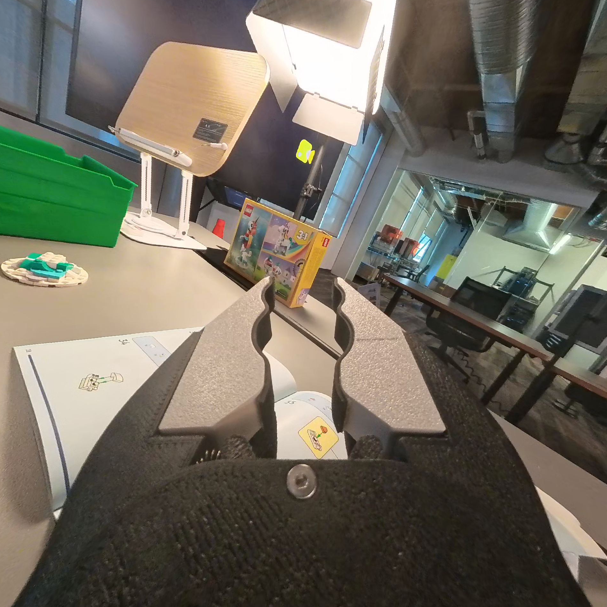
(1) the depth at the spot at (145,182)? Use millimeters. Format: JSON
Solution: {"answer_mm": 587}
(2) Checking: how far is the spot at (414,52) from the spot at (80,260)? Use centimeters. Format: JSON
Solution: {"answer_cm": 433.6}
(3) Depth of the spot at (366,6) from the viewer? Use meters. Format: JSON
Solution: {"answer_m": 0.369}
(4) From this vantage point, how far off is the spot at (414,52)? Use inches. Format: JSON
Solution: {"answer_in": 120.9}
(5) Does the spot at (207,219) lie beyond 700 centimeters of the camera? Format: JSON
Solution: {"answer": false}
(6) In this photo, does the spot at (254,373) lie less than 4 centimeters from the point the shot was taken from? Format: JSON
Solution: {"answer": false}
